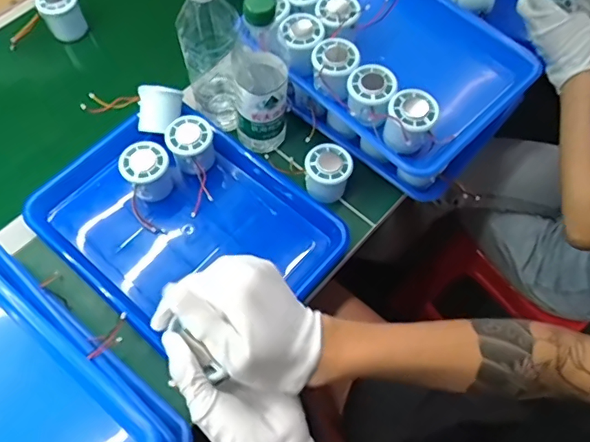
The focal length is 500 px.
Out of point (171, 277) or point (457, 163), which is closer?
point (171, 277)

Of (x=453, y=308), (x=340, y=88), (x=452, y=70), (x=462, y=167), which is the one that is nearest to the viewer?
(x=340, y=88)

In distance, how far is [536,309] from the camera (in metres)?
0.897

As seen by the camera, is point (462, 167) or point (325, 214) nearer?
point (325, 214)

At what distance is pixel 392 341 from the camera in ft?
1.264

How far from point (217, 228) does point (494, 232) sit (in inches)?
19.57

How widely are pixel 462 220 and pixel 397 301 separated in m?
0.377

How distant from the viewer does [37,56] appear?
957 mm

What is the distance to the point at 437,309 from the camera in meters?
1.150

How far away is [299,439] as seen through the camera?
0.351 meters

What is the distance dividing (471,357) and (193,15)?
0.434 metres

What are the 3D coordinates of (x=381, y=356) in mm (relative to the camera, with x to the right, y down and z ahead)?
(65, 103, 376)

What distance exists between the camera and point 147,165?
592mm

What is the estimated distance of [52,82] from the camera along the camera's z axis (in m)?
0.987

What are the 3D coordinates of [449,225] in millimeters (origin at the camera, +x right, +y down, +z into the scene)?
(292, 8, 937)

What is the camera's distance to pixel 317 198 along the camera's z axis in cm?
63.0

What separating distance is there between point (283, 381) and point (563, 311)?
665mm

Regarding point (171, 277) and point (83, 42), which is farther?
point (83, 42)

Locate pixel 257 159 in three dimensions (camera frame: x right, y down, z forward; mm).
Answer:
(-49, -79, 639)

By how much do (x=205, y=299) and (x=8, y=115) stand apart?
86.8 cm

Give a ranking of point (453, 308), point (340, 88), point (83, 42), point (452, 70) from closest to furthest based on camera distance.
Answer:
point (340, 88), point (452, 70), point (83, 42), point (453, 308)

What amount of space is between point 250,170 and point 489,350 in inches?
14.36

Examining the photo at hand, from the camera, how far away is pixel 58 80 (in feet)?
3.239
